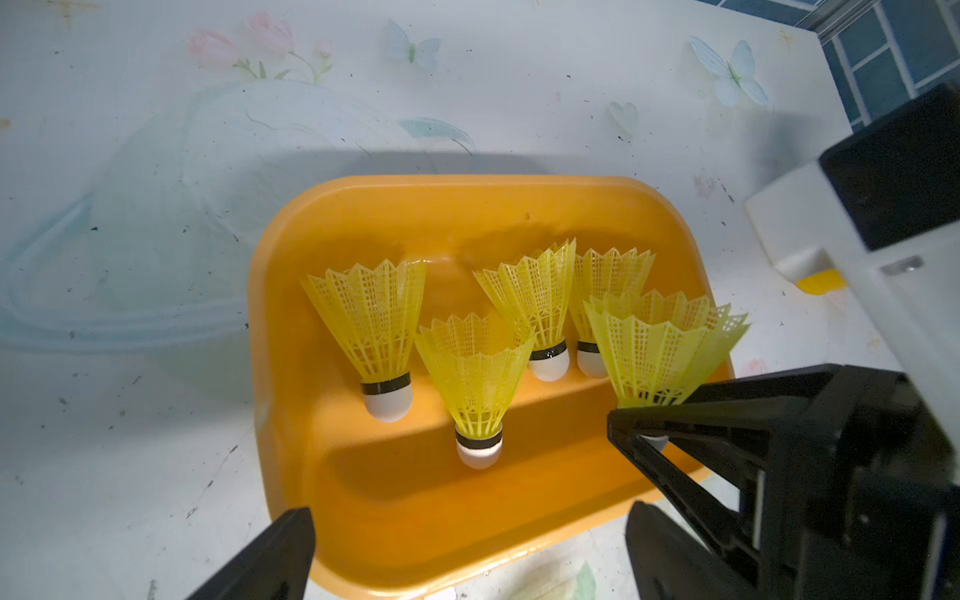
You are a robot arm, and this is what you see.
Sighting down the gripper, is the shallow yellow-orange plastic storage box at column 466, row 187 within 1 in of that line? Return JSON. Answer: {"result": false}
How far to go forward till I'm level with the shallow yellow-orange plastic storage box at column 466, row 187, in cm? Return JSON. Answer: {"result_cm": 11.7}
